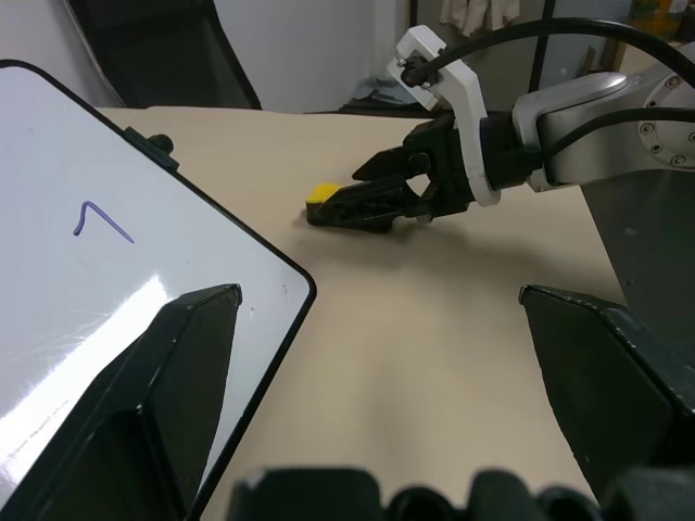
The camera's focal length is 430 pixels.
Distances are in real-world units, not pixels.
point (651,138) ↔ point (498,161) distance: 7.6 centimetres
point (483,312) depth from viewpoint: 26.8 centimetres
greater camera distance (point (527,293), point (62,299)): point (62,299)
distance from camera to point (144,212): 20.6 centimetres
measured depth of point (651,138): 22.0 centimetres
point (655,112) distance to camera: 20.7 centimetres
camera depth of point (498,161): 25.4 centimetres
